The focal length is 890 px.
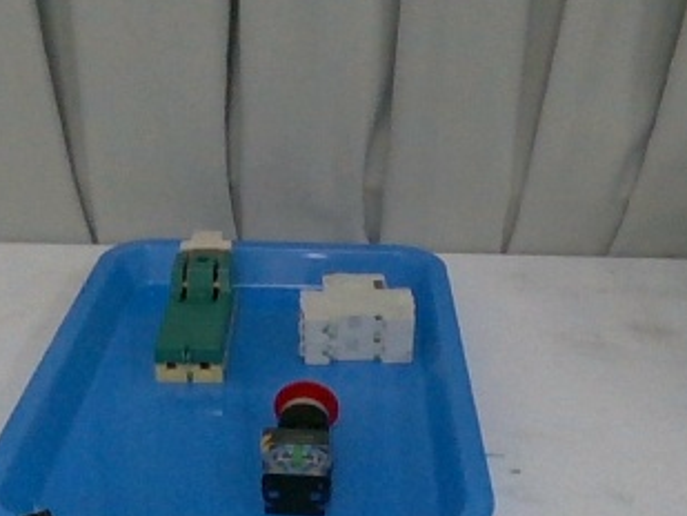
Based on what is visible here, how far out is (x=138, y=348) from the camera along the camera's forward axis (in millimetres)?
618

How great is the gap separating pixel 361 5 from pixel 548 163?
19.5 cm

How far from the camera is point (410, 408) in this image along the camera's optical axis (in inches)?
22.08

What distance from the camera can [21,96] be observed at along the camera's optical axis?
2.276 feet

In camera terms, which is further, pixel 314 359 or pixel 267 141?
pixel 267 141

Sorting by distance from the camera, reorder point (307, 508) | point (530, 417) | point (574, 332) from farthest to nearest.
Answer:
point (574, 332) → point (530, 417) → point (307, 508)

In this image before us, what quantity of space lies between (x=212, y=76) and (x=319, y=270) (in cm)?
16.7

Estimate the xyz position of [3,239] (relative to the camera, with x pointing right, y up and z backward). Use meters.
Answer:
(-0.290, 0.016, -0.754)

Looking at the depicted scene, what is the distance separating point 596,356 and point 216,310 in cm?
26.8

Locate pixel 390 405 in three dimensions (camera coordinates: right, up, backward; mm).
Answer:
(30, -95, -563)

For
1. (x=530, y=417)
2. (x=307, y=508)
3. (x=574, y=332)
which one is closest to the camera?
(x=307, y=508)

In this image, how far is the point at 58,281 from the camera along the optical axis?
0.703 m

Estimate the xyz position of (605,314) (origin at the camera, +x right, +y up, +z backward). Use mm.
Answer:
(200, -44, -680)

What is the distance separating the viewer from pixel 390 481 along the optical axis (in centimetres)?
49.8

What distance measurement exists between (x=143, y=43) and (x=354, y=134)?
0.171 m

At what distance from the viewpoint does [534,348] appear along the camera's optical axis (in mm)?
634

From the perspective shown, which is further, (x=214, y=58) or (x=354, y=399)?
(x=214, y=58)

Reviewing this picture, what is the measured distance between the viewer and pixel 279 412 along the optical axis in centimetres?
50.5

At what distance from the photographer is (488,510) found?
0.435 meters

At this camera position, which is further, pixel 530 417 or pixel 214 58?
pixel 214 58

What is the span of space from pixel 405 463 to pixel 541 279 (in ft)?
0.890

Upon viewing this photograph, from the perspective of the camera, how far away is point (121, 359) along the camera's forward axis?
603 mm

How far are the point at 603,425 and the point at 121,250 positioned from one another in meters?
0.378
